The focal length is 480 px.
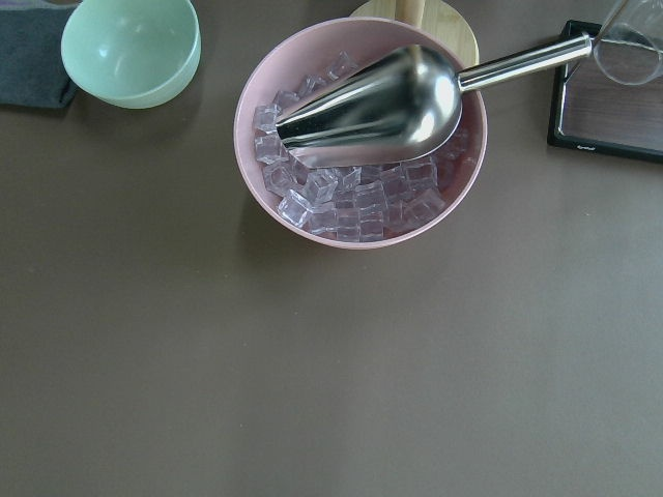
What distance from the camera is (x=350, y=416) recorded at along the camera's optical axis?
0.414 m

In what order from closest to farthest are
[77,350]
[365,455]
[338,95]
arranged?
[338,95] < [365,455] < [77,350]

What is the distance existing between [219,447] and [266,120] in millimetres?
283

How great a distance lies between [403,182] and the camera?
398mm

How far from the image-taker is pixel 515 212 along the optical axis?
44.8cm

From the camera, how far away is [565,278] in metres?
0.431

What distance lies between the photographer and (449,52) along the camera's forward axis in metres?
0.384

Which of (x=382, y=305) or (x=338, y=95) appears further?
(x=382, y=305)

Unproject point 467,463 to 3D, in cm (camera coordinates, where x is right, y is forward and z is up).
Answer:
(11.3, 39.9, -18.1)

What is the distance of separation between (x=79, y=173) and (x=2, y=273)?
0.122 metres

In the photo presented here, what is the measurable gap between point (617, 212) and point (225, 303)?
1.225 feet

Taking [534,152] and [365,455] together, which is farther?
[534,152]

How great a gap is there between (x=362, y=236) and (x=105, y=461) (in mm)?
298

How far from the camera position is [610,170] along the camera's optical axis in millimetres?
453

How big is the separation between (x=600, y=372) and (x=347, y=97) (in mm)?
315

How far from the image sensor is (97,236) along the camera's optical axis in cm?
46.8

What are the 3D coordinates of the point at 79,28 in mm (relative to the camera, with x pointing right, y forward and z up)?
(-248, 467, 214)

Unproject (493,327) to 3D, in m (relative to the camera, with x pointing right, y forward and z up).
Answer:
(0.143, 0.425, -0.072)

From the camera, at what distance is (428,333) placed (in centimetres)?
42.7

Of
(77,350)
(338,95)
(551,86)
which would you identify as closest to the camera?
(338,95)

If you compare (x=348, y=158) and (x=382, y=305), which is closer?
(x=348, y=158)

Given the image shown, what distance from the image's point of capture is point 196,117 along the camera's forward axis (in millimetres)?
492

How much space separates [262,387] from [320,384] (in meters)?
0.052
